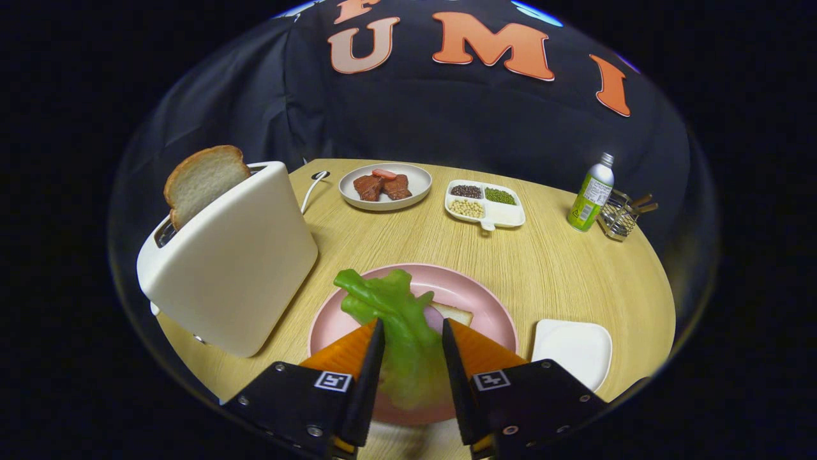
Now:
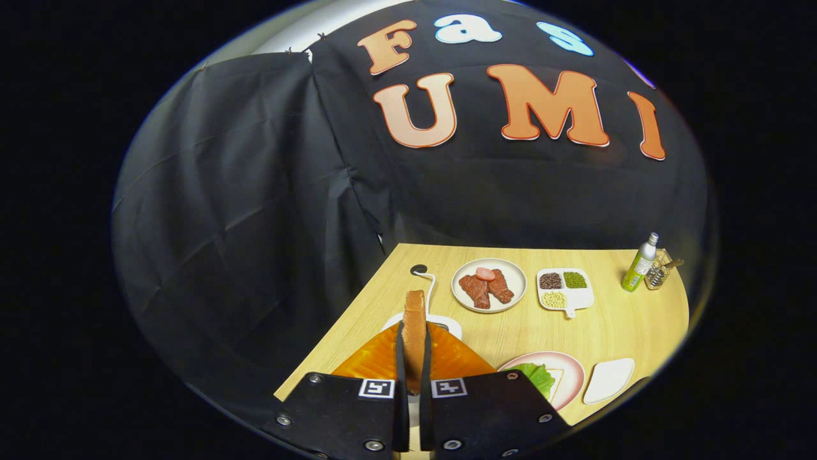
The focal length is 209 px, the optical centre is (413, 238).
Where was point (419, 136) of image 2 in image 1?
[355, 63]
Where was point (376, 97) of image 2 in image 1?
[330, 38]
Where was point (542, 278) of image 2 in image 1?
[456, 187]
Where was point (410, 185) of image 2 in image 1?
[341, 109]
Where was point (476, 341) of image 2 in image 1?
[345, 242]
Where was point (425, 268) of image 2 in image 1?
[328, 174]
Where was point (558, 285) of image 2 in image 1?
[475, 196]
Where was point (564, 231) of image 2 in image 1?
[498, 158]
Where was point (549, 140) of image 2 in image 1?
[483, 67]
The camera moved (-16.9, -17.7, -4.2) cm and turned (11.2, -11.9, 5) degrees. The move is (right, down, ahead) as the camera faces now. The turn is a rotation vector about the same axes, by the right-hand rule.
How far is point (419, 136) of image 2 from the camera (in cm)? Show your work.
In image 1: (355, 63)
Lens distortion: too large to triangulate
Depth by eye ≈ 67.4 cm
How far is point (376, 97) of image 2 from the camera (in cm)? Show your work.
In image 1: (330, 38)
Lens distortion: too large to triangulate
Depth by eye ≈ 62.3 cm
